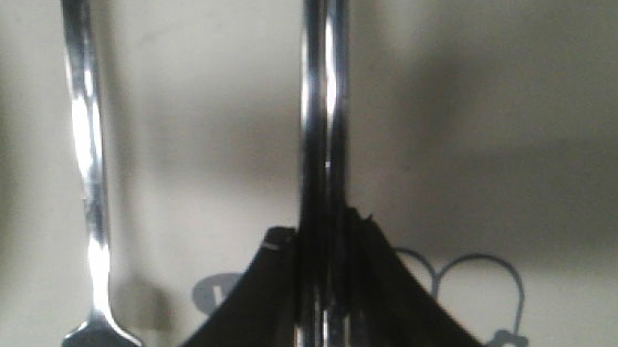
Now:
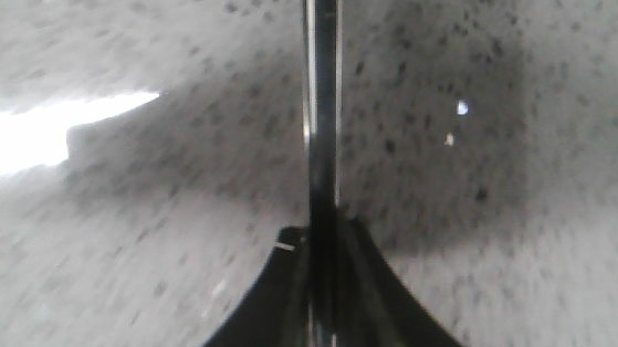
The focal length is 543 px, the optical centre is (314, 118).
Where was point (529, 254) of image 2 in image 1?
out of view
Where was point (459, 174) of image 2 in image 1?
out of view
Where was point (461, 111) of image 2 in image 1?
out of view
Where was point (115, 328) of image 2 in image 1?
out of view
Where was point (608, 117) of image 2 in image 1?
out of view
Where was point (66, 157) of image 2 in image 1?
out of view
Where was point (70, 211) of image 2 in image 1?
out of view
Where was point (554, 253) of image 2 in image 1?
out of view
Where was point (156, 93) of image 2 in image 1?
out of view
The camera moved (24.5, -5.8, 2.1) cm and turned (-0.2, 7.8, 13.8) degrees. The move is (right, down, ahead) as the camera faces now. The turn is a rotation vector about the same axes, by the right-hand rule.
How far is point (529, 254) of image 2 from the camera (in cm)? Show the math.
Same point in image 1: out of view, so can't triangulate
Depth by eye ≈ 14.3 cm
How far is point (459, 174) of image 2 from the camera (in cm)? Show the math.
Same point in image 1: out of view, so can't triangulate
Depth by eye ≈ 13.4 cm
